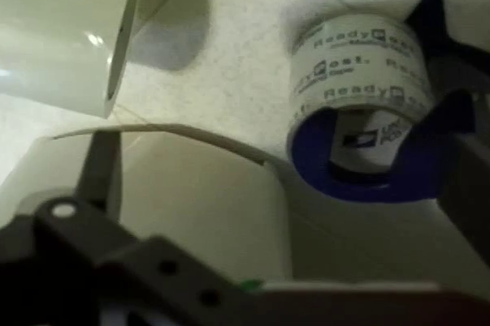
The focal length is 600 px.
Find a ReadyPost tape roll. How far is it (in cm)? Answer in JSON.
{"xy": [359, 82], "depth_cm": 19.8}
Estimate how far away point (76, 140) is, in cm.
28.6
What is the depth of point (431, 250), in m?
0.321
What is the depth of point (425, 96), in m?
0.197
